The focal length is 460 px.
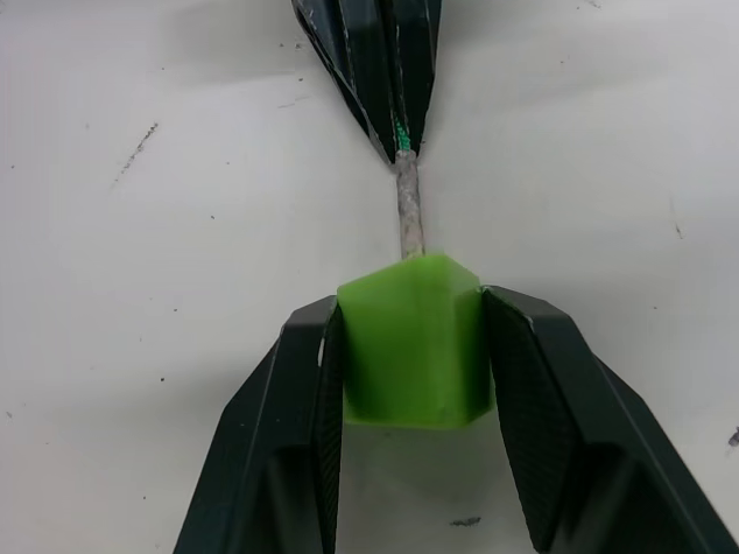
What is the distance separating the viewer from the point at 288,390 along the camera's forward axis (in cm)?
6.5

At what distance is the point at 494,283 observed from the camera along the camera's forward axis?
0.335 ft

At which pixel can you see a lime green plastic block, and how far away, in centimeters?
(415, 339), 7.9 centimeters

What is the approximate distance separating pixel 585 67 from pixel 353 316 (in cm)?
9.1

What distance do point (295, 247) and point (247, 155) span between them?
0.027 metres

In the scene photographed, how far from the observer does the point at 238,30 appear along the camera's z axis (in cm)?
12.1

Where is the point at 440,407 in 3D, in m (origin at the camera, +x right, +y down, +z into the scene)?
(0.012, 0.022, 0.076)

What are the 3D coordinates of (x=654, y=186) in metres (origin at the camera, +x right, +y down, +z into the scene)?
(0.068, -0.022, 0.109)

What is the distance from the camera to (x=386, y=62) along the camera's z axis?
10.7cm

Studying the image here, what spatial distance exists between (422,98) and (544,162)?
0.109 ft

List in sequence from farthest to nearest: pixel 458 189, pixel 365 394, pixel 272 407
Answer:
pixel 458 189 > pixel 365 394 > pixel 272 407

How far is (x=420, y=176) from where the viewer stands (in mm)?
109

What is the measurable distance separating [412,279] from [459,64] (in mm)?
68

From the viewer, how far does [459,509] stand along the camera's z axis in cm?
9.0

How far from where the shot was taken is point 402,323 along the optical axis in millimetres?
81

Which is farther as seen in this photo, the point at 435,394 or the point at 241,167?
the point at 241,167

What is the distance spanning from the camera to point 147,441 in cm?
9.5

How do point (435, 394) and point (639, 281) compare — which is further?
point (639, 281)
